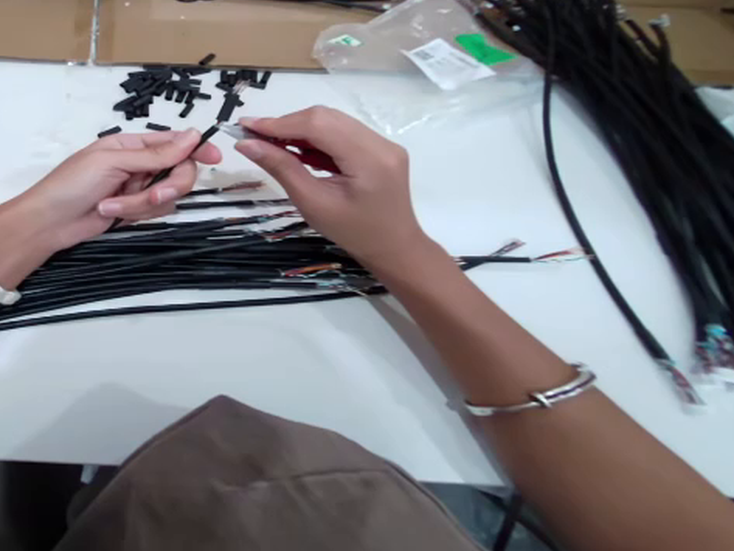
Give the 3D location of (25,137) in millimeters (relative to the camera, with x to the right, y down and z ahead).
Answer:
(-229, -121, 292)

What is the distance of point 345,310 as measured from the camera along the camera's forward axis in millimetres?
347

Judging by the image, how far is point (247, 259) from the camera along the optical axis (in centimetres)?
31.7

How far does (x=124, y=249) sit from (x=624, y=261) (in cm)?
34.0

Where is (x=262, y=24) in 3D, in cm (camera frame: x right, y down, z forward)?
(-7.2, -32.0, 44.8)

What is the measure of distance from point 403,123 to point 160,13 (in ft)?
0.894

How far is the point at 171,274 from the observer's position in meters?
0.290

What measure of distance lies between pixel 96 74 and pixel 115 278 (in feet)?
0.816

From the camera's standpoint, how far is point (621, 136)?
51.3cm

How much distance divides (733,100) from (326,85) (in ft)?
1.110

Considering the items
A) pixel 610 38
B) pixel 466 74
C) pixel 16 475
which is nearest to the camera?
pixel 16 475

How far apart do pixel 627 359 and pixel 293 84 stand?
12.66 inches

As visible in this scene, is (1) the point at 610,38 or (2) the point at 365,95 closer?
(2) the point at 365,95

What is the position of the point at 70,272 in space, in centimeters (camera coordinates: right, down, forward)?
(-15.8, 0.9, 26.2)

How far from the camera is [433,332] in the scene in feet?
1.062

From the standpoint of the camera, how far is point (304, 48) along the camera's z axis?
1.464 feet

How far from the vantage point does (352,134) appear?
0.252m

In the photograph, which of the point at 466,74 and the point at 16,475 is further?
the point at 466,74

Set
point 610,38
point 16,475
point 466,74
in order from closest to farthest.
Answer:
1. point 16,475
2. point 466,74
3. point 610,38

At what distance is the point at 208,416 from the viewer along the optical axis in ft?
0.731

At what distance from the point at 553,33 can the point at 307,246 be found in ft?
1.293

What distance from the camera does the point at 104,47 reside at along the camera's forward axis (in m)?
0.359
